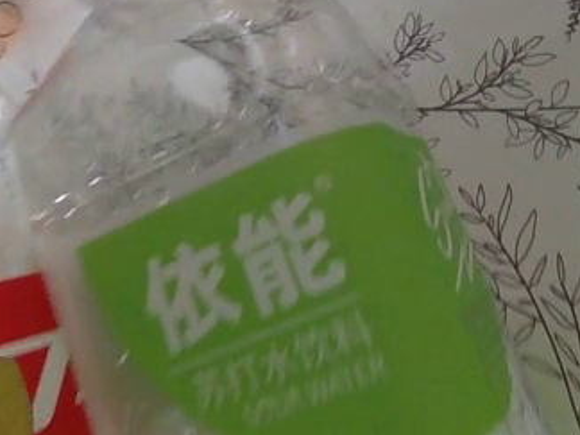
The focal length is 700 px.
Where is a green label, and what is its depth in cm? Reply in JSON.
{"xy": [303, 299], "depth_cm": 8.3}
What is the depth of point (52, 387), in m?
0.102
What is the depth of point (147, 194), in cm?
9.1
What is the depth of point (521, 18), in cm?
13.7
